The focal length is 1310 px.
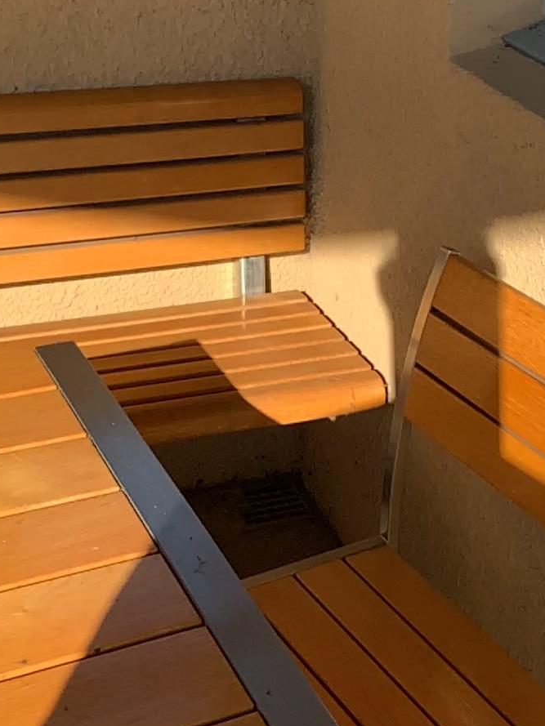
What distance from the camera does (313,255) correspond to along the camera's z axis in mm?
2349

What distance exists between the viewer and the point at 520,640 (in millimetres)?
1767

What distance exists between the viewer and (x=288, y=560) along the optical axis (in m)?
2.39

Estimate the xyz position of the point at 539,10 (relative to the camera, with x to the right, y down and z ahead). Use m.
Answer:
(0.37, -0.48, 1.78)

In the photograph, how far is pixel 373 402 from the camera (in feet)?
6.73

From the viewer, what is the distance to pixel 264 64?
2.30 metres

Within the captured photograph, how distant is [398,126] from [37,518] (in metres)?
0.95

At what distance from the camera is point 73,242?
2.23 m

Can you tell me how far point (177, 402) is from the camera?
2026mm

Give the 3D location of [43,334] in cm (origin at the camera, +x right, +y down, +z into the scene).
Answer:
(-39, -5, 227)

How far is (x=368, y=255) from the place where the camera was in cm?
214

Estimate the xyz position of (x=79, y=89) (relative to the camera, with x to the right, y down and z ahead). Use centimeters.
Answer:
(-32, -46, 221)

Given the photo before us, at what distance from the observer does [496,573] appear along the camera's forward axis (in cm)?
181
